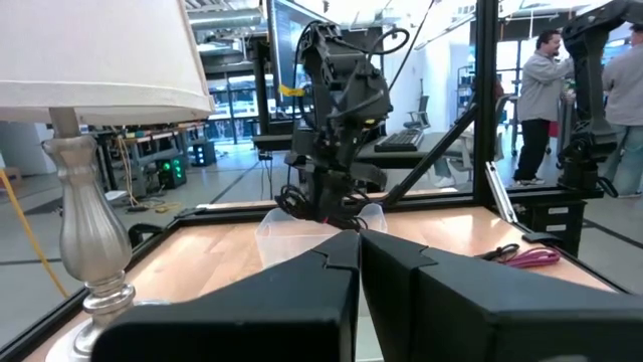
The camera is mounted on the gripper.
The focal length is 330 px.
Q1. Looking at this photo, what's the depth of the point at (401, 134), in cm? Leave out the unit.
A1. 140.7

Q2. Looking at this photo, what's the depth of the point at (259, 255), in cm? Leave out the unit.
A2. 57.6

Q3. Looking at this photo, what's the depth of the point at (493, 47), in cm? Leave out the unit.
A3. 67.2

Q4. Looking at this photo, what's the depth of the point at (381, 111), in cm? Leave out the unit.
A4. 45.3

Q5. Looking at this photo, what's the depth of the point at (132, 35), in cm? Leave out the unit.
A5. 23.7

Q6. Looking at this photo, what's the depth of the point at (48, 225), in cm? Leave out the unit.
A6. 344.6

